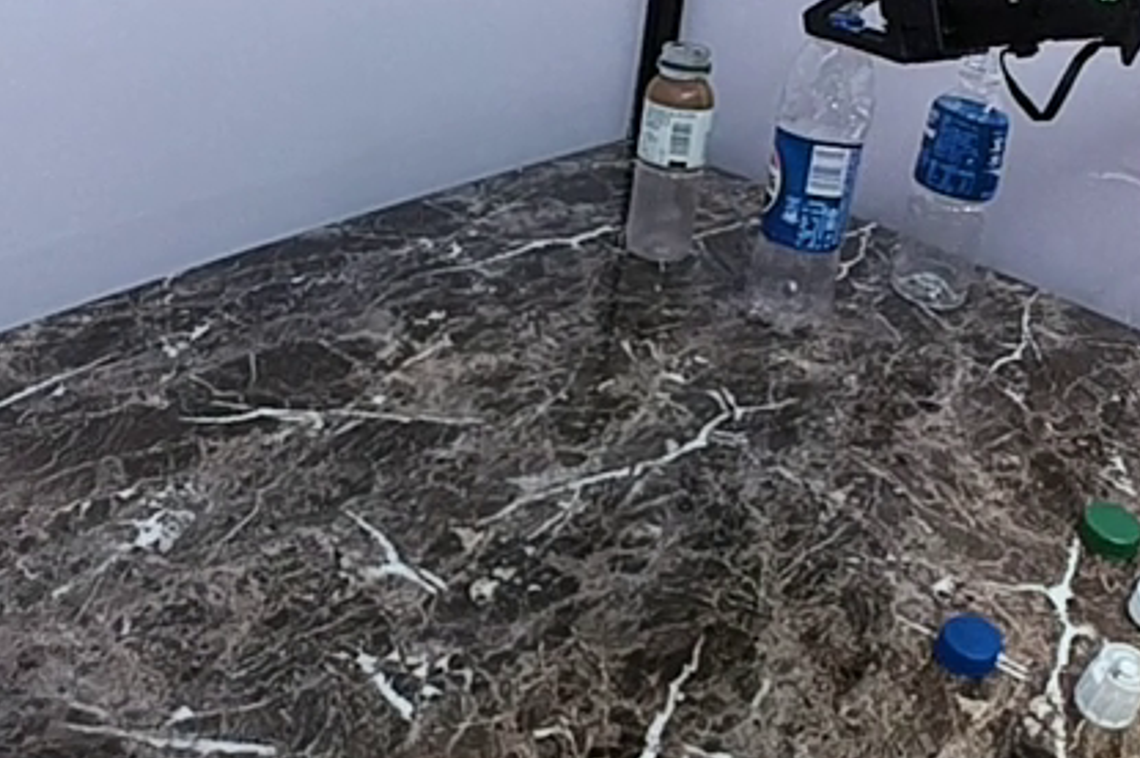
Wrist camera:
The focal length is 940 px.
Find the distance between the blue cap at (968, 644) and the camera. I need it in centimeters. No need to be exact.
38 centimeters
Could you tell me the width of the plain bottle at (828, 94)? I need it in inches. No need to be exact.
2 inches
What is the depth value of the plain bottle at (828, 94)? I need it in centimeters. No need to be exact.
58 centimeters
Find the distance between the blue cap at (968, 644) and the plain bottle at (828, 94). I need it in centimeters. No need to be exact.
35 centimeters
